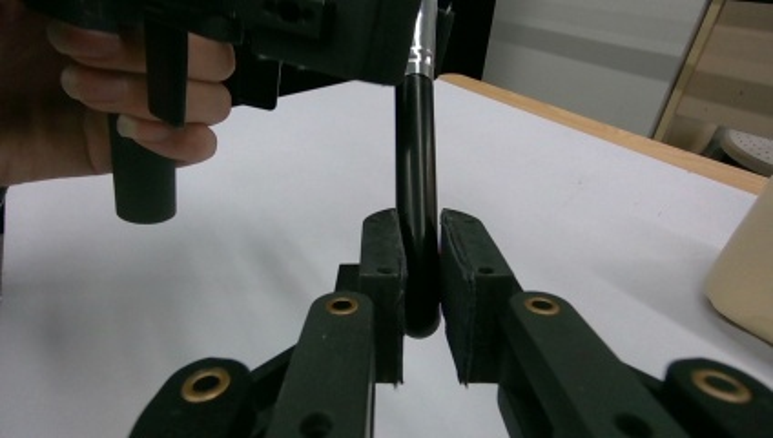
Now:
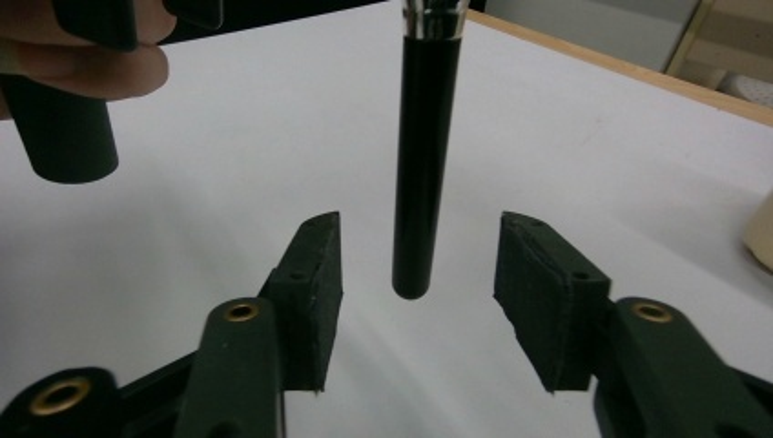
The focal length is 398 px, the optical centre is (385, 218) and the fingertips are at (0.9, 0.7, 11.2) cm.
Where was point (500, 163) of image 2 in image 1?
[491, 222]
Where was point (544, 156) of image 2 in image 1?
[531, 215]
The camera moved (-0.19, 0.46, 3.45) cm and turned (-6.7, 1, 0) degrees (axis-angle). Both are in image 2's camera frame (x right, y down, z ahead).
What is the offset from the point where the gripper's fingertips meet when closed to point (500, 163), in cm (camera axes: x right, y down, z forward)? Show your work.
Same point in image 1: (491, 222)
Lens distortion: small
Without the rotation = (491, 222) rotated by (6.7, -1, 0) degrees = (484, 175)
Disparity in x = 484 - 500 = -16 px
Pixels from centre = 484 - 385 = 99 px
Depth = (focal length × move right - pixels from centre × move ahead) / disparity = (398 × (-0.19) - 99 × 3.45) / (-16) = (-75.62 - 341.55) / (-16) = -417.17 / (-16) = 26.1 cm
Right of the camera = (x - centre x) × depth / focal length = (500 - 385) × 26.1 / 398 = 7.5 cm
Down from the camera = (y - centre y) × depth / focal length = (163 - 218) × 26.1 / 398 = -3.6 cm
Offset = (right, down, depth) - fingertips = (7.5, -3.6, 26.1) - (0.9, 0.7, 11.2) = (6.6, -4.3, 14.9) cm
Is that point where the fingertips would close? no
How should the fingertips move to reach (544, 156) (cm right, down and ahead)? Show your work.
Same point in image 1: (531, 215)
Lens distortion: small
Without the rotation = (531, 215) rotated by (6.7, -1, 0) degrees = (524, 168)
Disparity in x = 524 - 544 = -20 px
Pixels from centre = 524 - 385 = 139 px
Depth = (focal length × move right - pixels from centre × move ahead) / disparity = (398 × (-0.19) - 139 × 3.45) / (-20) = (-75.62 - 479.55) / (-20) = -555.17 / (-20) = 27.8 cm
Right of the camera = (x - centre x) × depth / focal length = (544 - 385) × 27.8 / 398 = 11.1 cm
Down from the camera = (y - centre y) × depth / focal length = (156 - 218) × 27.8 / 398 = -4.3 cm
Offset = (right, down, depth) - fingertips = (11.1, -4.3, 27.8) - (0.9, 0.7, 11.2) = (10.2, -5.0, 16.6) cm
Is that point where the fingertips would close? no
